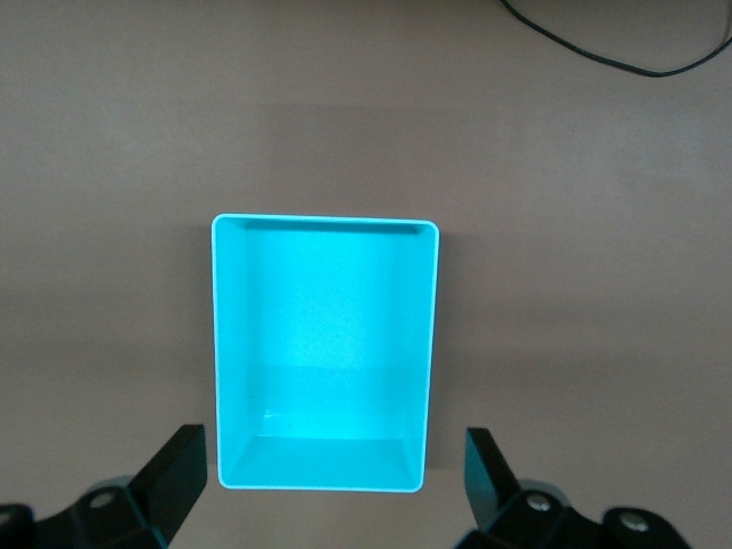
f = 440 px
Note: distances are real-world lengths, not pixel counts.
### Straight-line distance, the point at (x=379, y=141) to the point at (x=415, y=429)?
35.1 cm

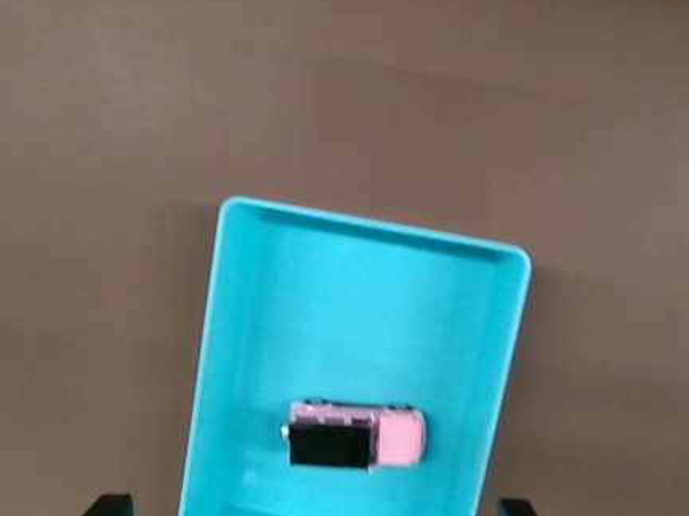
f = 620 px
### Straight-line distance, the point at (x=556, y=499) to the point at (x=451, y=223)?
28.0 cm

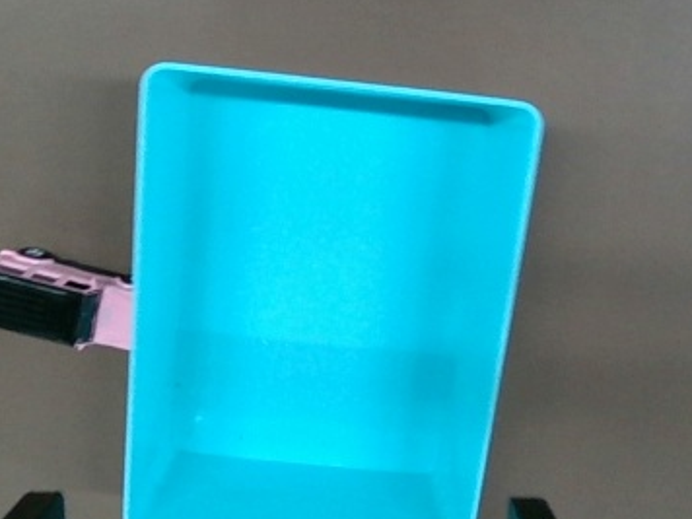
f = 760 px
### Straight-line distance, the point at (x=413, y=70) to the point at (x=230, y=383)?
27.5 cm

